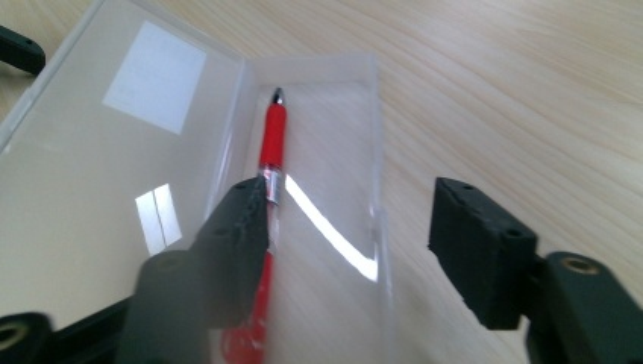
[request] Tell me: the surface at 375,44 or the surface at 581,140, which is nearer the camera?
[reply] the surface at 581,140
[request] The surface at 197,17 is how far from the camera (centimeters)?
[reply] 24.6 cm
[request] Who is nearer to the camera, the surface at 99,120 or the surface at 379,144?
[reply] the surface at 99,120
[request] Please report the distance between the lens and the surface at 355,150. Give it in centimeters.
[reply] 17.0 cm
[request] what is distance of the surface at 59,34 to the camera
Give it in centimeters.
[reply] 25.1 cm
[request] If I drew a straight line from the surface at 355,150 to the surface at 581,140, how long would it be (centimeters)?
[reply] 11.2 cm
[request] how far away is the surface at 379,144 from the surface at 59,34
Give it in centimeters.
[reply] 26.2 cm
